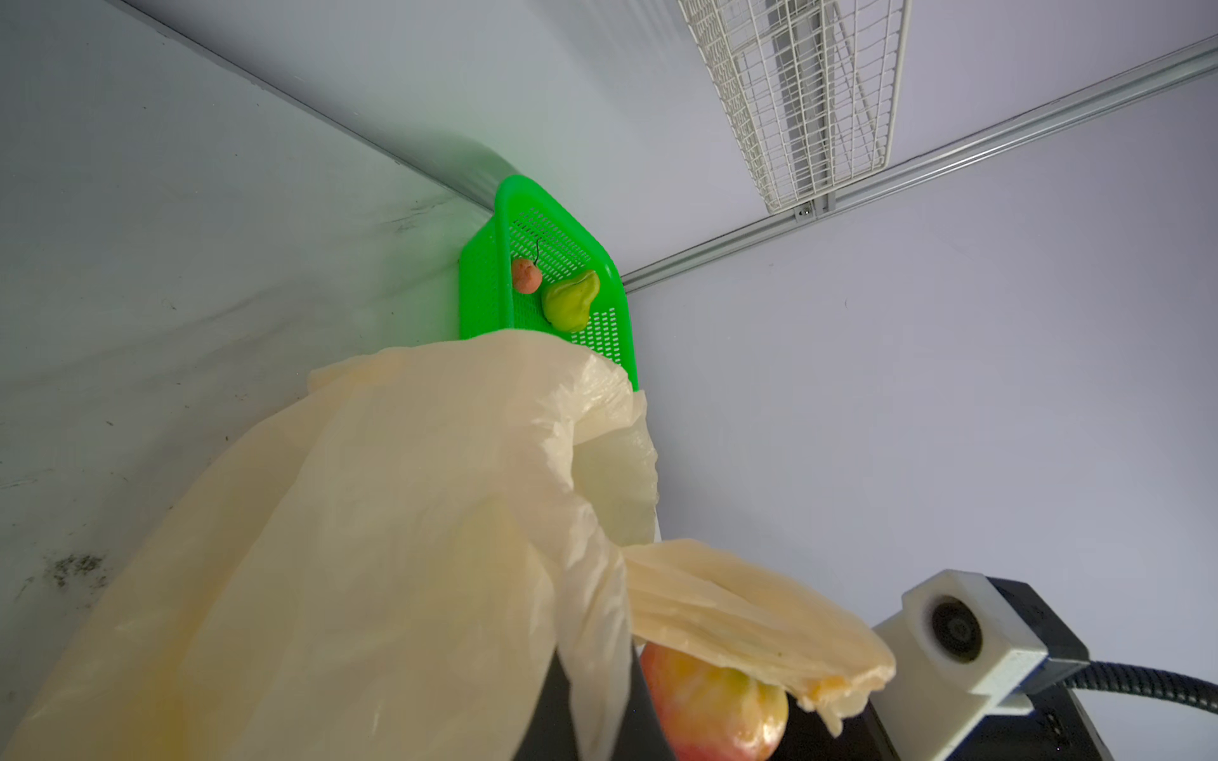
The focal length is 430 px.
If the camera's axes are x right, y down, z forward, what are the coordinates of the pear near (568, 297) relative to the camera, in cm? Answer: -4.0, -9.7, 57.0
